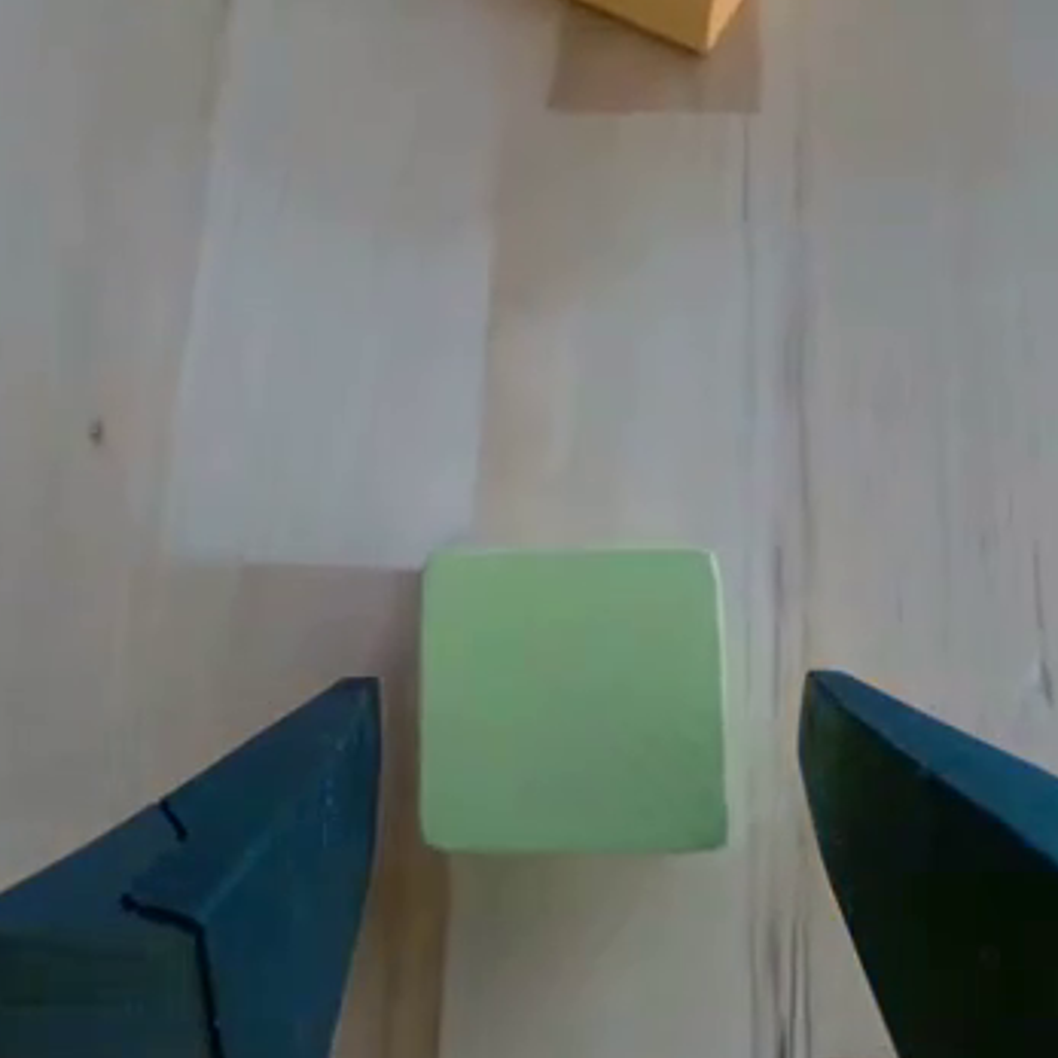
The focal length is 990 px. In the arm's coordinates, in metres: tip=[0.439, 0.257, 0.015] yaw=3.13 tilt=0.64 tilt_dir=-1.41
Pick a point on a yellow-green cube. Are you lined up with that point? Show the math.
Yellow-green cube: pixel (574, 702)
Going straight down, the gripper lands at: (600, 712)
Error right in the picture ≈ -0.002 m
Error up in the picture ≈ 0.000 m
Picture right, in the arm's axes = (cos(yaw), sin(yaw)) = (cos(3.13), sin(3.13)) = (-1.000, 0.012)
Picture up, in the arm's axes = (-sin(yaw), cos(yaw)) = (-0.012, -1.000)
Move = error right × picture right + error up × picture up = -0.002 × (-1.000, 0.012) + 0.000 × (-0.012, -1.000) = (0.002, 0.000) m
New position = tip + move = (0.439, 0.257) + (0.002, 0.000) = (0.441, 0.257) m
Length of the move = √(0.002² + 0.000²) = 0.002 m
Lined up (within 0.02 m)? 0.002 < 0.02, so yes
